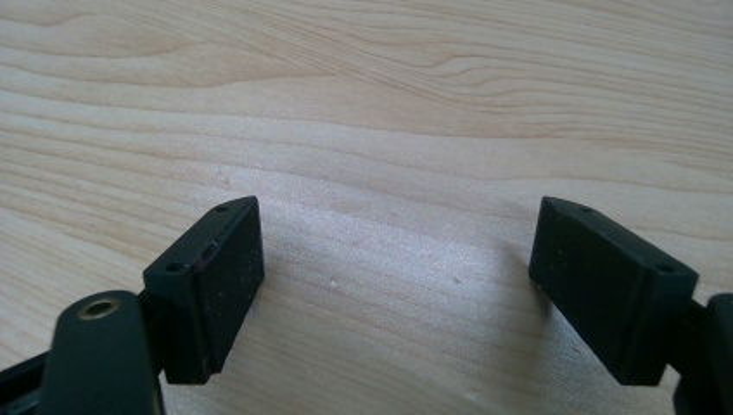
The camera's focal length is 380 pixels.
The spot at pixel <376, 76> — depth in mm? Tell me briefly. 137 mm from the camera.
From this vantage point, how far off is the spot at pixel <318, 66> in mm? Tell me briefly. Somewhere near 140 mm.
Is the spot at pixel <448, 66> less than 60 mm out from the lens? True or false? false
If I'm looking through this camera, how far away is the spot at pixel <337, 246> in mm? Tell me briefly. It's 107 mm away.
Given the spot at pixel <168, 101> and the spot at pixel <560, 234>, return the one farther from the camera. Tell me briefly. It's the spot at pixel <168, 101>.
